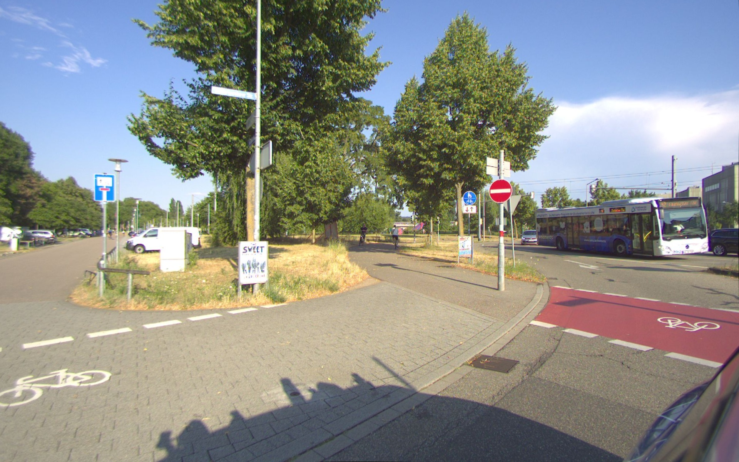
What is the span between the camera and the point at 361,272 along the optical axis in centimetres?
1238

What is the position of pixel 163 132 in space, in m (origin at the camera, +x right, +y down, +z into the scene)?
(-5.43, -2.45, 10.28)

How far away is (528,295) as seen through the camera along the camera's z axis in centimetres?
892

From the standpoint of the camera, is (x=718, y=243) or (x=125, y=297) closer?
(x=125, y=297)

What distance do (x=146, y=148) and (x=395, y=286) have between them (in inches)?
311

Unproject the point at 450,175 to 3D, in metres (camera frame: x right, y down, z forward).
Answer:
(3.74, -2.15, 16.71)

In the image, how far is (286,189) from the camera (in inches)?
1087

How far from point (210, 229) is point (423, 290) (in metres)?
31.2

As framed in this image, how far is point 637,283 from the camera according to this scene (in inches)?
422

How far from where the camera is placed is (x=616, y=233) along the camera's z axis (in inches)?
826

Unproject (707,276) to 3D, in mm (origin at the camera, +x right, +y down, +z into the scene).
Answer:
(10799, 1505, 12020)

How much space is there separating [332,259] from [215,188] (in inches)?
787

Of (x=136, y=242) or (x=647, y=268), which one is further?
(x=136, y=242)

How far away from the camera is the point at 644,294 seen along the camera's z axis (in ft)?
29.1

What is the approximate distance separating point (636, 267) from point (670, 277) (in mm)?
3456

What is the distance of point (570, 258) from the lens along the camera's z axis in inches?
768

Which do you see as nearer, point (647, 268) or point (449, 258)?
point (647, 268)

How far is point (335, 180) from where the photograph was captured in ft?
101

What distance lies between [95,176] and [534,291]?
36.1 feet

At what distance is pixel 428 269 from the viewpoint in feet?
46.5

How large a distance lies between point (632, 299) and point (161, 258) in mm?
13531

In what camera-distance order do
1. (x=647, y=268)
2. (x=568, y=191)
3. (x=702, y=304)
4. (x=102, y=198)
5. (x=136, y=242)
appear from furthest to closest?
(x=568, y=191) > (x=136, y=242) > (x=647, y=268) > (x=102, y=198) > (x=702, y=304)

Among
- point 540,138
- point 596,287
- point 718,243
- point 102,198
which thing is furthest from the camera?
point 718,243
